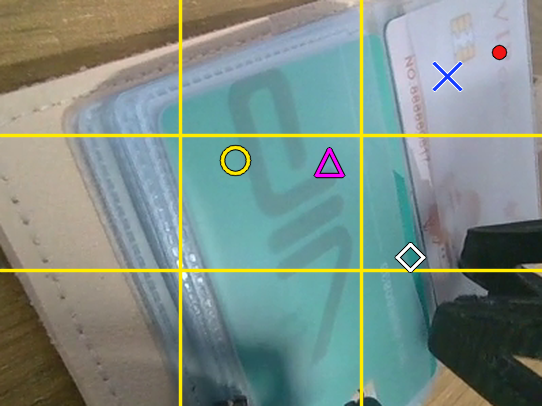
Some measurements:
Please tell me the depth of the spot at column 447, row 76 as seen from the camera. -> It's roughly 13.3 cm from the lens.
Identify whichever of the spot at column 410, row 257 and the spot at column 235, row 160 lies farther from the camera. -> The spot at column 410, row 257, it's more distant.
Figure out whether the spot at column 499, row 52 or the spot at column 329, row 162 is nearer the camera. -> The spot at column 329, row 162, by the look of it.
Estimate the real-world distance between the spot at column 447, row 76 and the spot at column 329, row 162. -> Best guess: 5.0 cm.
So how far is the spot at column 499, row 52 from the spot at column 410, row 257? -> Best guess: 6.6 cm.
